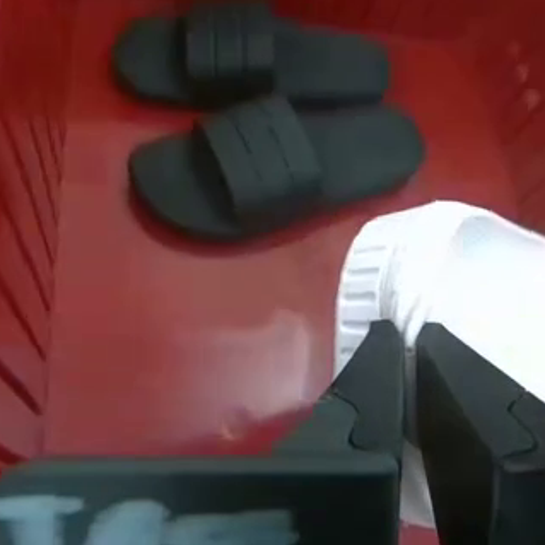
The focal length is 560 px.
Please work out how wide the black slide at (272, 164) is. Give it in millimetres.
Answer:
95 millimetres
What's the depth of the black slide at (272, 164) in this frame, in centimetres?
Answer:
40.3 centimetres
